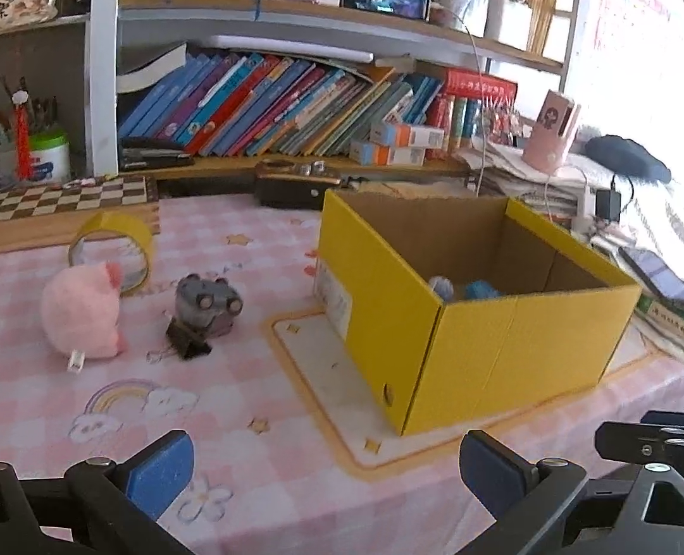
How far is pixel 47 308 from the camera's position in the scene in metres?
0.335

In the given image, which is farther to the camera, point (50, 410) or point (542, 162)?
point (542, 162)

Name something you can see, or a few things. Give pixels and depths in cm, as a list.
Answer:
- toy car [206,305]: 39.4 cm
- pink plush [83,315]: 33.9 cm

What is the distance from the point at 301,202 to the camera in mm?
728

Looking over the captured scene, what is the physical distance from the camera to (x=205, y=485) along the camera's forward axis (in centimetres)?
27.9

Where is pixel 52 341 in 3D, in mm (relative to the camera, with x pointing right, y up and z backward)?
(-242, -49, -340)

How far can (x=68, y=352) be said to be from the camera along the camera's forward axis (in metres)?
0.342

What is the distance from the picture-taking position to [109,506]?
7.1 centimetres

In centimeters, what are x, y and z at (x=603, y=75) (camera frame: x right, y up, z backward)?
(92.1, 73.4, -138.0)

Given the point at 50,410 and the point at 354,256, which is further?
the point at 354,256

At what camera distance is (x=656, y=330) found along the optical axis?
54.7cm

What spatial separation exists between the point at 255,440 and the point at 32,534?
27.5 cm

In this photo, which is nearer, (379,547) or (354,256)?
(379,547)

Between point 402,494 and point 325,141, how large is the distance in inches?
28.58

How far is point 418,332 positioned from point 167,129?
2.099ft

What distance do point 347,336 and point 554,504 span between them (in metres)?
0.354

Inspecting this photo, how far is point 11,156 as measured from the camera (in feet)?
2.331

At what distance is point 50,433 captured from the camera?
28.7 centimetres
